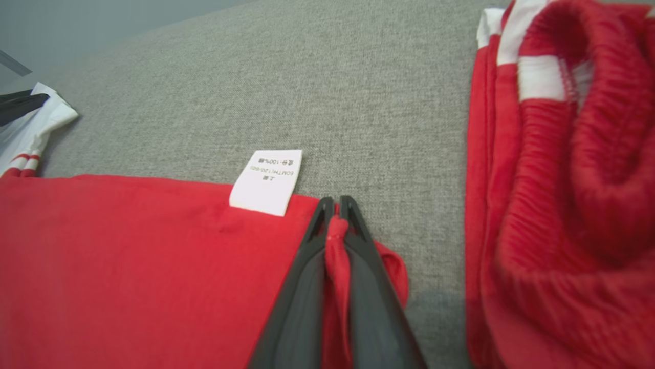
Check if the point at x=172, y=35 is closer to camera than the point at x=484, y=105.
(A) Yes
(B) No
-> B
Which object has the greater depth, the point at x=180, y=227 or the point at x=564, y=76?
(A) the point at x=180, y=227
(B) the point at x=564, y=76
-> A
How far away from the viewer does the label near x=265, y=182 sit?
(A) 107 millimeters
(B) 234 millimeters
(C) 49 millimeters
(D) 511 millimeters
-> A
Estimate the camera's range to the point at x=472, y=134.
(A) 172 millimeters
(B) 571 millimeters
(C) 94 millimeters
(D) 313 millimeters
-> C
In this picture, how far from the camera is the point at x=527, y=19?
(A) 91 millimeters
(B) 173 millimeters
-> A
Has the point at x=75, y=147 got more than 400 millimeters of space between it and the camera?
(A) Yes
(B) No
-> B
